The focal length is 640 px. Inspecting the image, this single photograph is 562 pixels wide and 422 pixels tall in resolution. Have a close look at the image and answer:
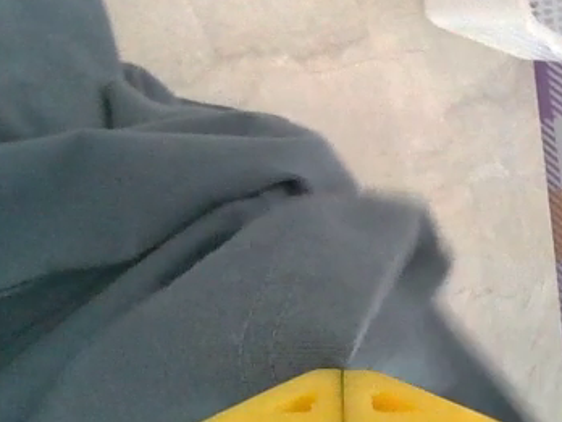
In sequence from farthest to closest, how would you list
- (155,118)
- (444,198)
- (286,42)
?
1. (444,198)
2. (286,42)
3. (155,118)

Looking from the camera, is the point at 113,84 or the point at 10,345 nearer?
the point at 10,345

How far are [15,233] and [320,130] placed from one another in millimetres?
269

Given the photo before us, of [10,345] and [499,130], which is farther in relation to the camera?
[499,130]

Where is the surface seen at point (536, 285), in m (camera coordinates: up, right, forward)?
(-0.078, 0.270, 0.652)

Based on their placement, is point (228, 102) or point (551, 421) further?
point (551, 421)

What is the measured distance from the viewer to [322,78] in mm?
429

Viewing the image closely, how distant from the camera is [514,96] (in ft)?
2.10

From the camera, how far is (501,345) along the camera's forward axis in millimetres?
586

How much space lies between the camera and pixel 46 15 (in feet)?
0.76

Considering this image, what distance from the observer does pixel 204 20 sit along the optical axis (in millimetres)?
361

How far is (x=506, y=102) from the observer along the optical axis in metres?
0.63

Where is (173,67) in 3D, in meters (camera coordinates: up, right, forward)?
(0.078, -0.057, 0.345)

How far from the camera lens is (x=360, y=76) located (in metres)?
0.46

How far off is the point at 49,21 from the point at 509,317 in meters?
0.51

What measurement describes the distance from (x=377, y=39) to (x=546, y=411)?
428mm

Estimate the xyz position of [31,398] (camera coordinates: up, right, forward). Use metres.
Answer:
(-0.046, -0.061, 0.165)

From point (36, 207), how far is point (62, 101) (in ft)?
0.17

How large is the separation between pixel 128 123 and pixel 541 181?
0.56 meters

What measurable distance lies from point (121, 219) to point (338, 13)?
1.033 feet

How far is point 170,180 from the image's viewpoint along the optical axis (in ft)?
0.58

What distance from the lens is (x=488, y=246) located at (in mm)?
581

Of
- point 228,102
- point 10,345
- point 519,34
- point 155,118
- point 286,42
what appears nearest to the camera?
point 10,345
